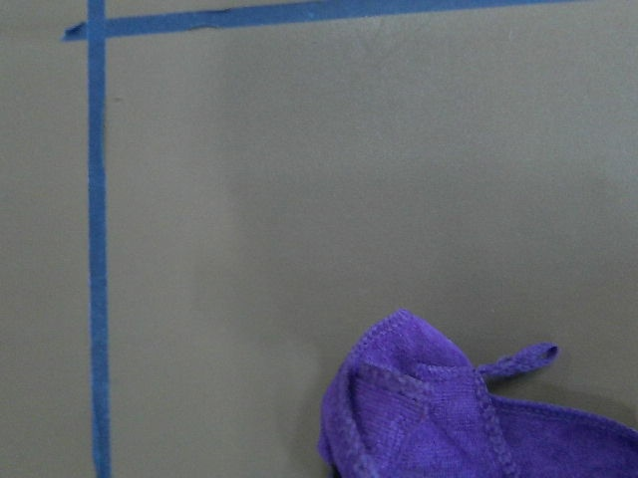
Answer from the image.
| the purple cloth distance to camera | 0.188 m |
